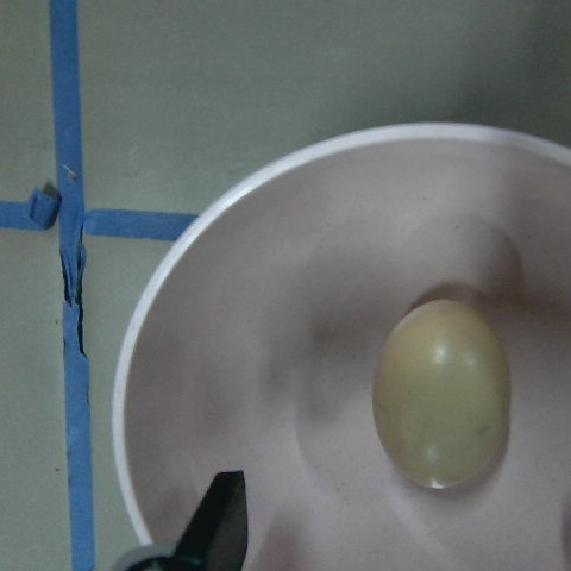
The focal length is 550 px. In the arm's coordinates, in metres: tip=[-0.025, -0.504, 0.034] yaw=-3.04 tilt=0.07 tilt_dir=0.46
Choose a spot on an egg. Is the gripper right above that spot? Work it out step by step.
Egg: pixel (444, 377)
Spot straight below the gripper: (406, 475)
Error right in the picture ≈ 0.011 m
Error up in the picture ≈ 0.031 m
Picture right, in the arm's axes = (cos(yaw), sin(yaw)) = (cos(-3.04), sin(-3.04)) = (-0.995, -0.101)
Picture up, in the arm's axes = (-sin(yaw), cos(yaw)) = (0.101, -0.995)
Move = error right · picture right + error up · picture up = 0.011 · (-0.995, -0.101) + 0.031 · (0.101, -0.995) = (-0.008, -0.032) m
New position = tip + move = (-0.025, -0.504) + (-0.008, -0.032) = (-0.033, -0.536) m
Distance to move = √((-0.008)² + (-0.032)²) = 0.033 m
Lined up (within 0.02 m)? 0.033 ≥ 0.02, so no
